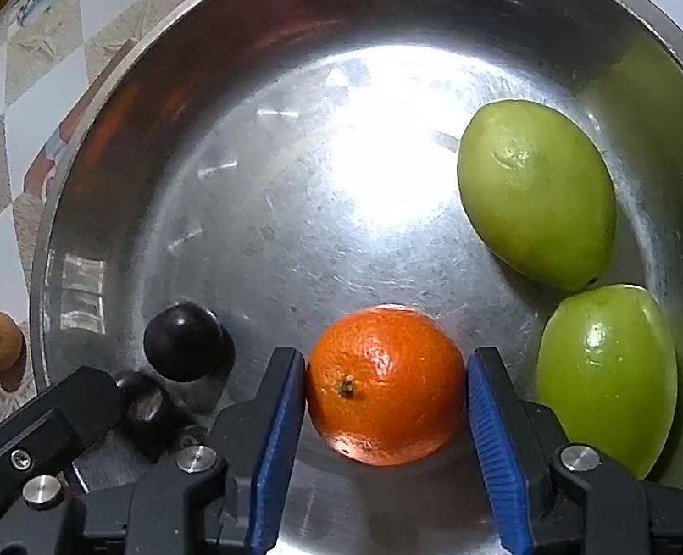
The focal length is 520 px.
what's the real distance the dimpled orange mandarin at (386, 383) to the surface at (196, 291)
9.4 centimeters
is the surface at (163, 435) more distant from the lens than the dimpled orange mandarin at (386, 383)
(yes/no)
yes
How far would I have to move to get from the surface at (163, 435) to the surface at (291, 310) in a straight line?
Somewhere around 6.1 centimeters.
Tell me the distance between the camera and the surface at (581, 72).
About 13.4 centimeters from the camera.
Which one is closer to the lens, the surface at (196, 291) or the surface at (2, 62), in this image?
The surface at (196, 291) is closer.
